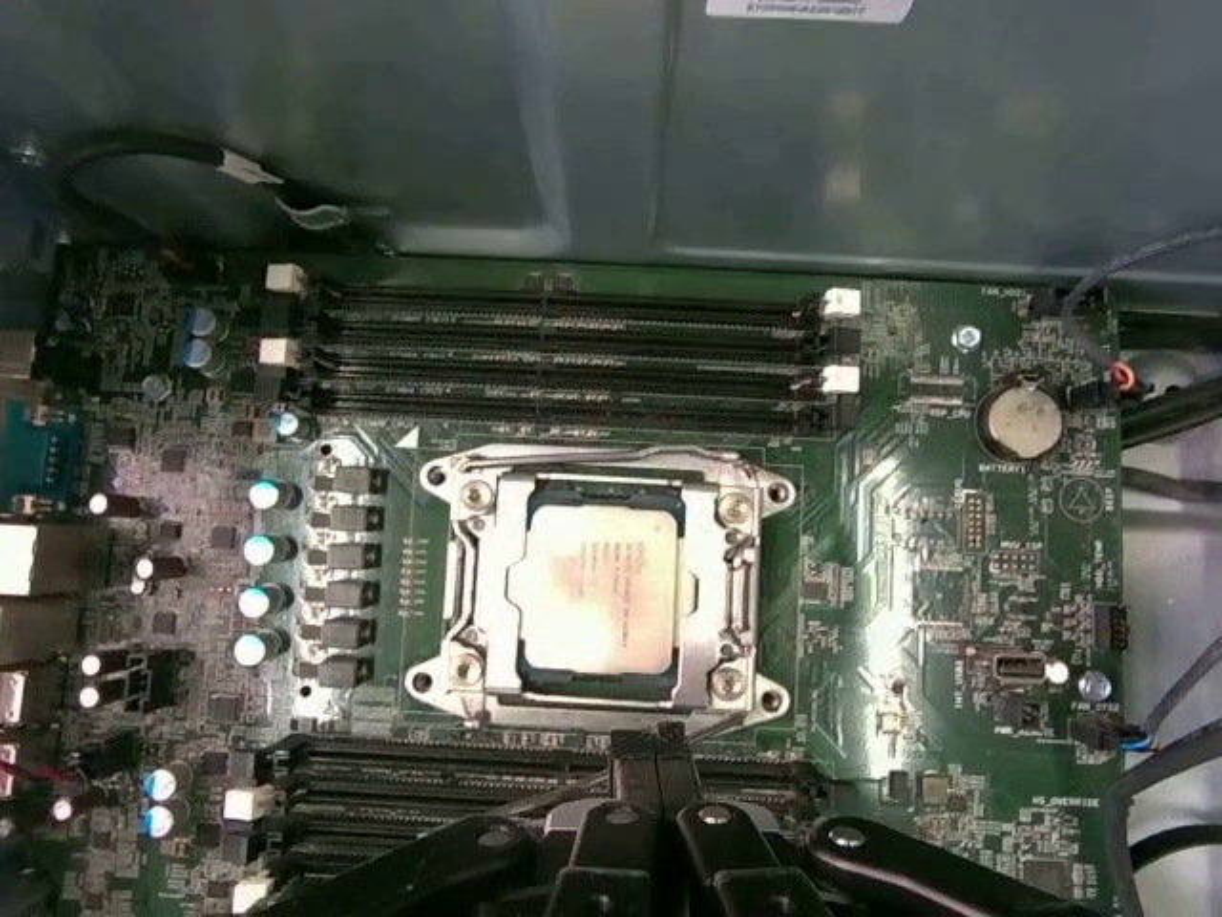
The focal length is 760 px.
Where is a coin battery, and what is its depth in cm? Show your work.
Pixel: (1016, 419)
Endpoints: (986, 439), (1056, 404)
Span in pixels = √((1056 − 986)² + (439 − 404)²) = 78 px
Physical span ≈ 2.2 cm
Distance from the camera = focal length × physical span / span in pixels = 760 × 2.2 / 78 = 21.4 cm
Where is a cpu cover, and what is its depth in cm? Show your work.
Pixel: (739, 575)
Endpoints: (448, 584), (757, 593)
Span in pixels = √((757 − 448)² + (593 − 584)²) = 309 px
Physical span ≈ 8.2 cm
Distance from the camera = focal length × physical span / span in pixels = 760 × 8.2 / 309 = 20.2 cm
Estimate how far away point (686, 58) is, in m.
0.126
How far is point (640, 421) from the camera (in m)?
0.209
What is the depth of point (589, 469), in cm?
20.7
